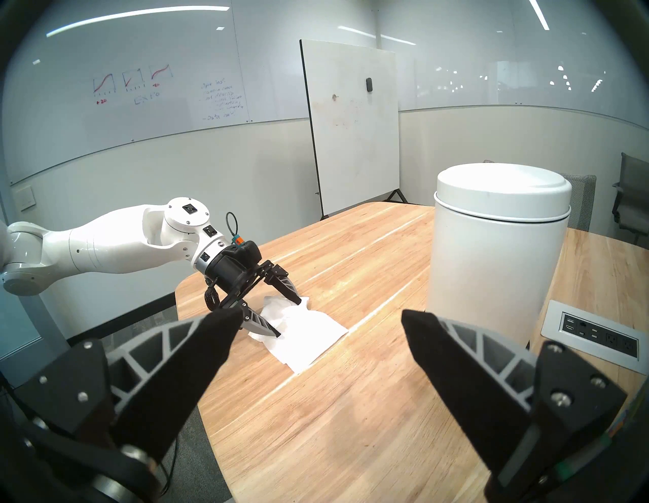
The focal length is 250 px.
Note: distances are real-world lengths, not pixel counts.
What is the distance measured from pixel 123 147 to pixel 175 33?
0.857 m

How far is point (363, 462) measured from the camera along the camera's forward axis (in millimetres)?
244

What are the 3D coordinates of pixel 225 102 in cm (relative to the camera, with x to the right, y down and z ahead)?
(-70.8, -106.7, 173.1)

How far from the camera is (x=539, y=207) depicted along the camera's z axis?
218mm

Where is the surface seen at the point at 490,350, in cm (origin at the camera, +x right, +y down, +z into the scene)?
(5.4, 3.3, 7.0)

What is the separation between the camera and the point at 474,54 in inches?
75.22

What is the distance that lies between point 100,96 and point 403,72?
2815 mm

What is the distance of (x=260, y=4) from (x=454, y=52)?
1.826 metres

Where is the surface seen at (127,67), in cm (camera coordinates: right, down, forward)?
(-123.4, -113.8, 125.0)

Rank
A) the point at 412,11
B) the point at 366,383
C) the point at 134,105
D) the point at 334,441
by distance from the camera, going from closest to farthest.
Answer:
the point at 334,441 < the point at 366,383 < the point at 134,105 < the point at 412,11

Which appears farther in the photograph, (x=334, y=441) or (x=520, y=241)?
(x=334, y=441)

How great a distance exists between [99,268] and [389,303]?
54.4cm

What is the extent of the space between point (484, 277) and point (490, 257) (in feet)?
0.090

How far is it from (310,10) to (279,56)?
61.1 cm

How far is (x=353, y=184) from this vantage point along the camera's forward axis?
246.8cm

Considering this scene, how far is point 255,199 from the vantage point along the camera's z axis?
211.3 centimetres

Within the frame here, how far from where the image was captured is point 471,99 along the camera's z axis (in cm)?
212.2

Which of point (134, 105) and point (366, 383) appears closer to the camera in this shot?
point (366, 383)

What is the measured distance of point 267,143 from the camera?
2044 millimetres

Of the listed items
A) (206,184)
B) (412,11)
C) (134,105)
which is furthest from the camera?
(412,11)

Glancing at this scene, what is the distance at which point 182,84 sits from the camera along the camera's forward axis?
150.5cm

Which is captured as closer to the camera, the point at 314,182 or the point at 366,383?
the point at 366,383

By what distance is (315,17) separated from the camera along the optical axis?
1954 millimetres
